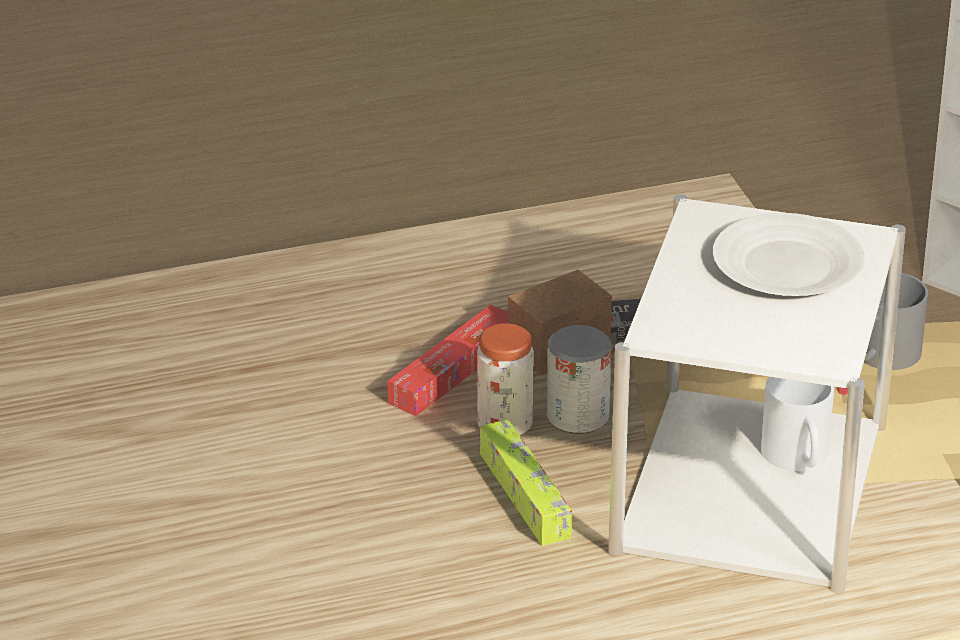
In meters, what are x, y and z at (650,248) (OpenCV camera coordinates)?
(0.220, -0.092, 3.727)

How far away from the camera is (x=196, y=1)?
5.975 metres

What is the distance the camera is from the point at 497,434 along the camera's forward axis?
332.8 cm

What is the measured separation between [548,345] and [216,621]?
52.7 cm

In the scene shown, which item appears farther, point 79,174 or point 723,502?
point 79,174

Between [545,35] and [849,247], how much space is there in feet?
8.940

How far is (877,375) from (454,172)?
84.56 inches

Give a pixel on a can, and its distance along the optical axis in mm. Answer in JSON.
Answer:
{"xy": [578, 379], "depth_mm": 3349}

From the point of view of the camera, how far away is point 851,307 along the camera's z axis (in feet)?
10.237

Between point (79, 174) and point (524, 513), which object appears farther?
point (79, 174)

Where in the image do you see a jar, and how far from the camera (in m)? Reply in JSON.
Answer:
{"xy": [505, 376], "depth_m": 3.333}

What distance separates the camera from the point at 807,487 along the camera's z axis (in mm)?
3297

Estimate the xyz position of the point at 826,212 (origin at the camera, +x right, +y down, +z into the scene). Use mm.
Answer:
(636, -197, 5306)

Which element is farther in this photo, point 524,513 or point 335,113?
point 335,113

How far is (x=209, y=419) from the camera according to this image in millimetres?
3422

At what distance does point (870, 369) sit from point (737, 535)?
380 mm

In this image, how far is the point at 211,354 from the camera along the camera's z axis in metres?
3.532

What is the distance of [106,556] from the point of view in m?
3.212

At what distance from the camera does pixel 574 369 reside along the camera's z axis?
334.1 cm
